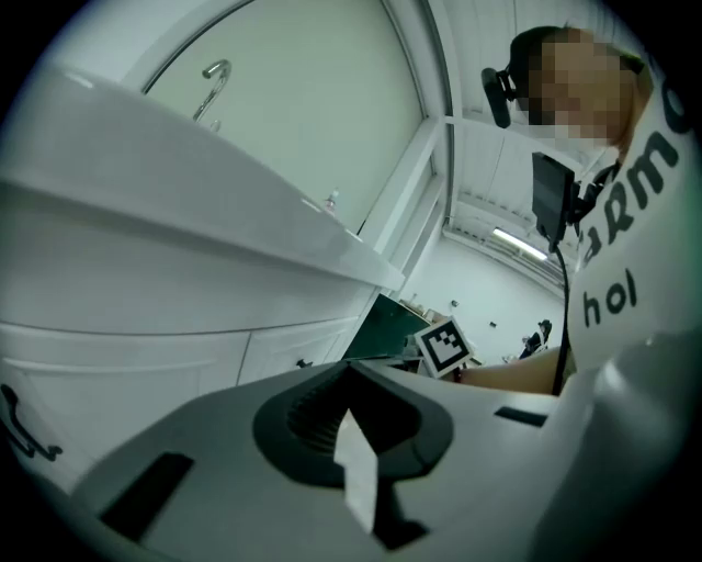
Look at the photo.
Prompt: If I'm looking through this camera, how far away is the point at x=271, y=287? (Unit: centimeters)
Response: 15.9 centimeters from the camera.

Prompt: If I'm looking through this camera, how far away is the point at x=324, y=182? (Unit: centimeters)
Response: 91.1 centimeters from the camera.

Prompt: If I'm looking through this camera, how far away is the point at x=206, y=221? (Unit: centimeters)
Response: 6.3 centimeters from the camera.

Prompt: If I'm looking through this camera, how far away is the point at x=456, y=205? (Unit: centimeters)
Response: 284.1 centimeters from the camera.

Prompt: If I'm looking through this camera, how far away is the point at x=466, y=256? (Unit: centimeters)
Response: 358.8 centimeters from the camera.

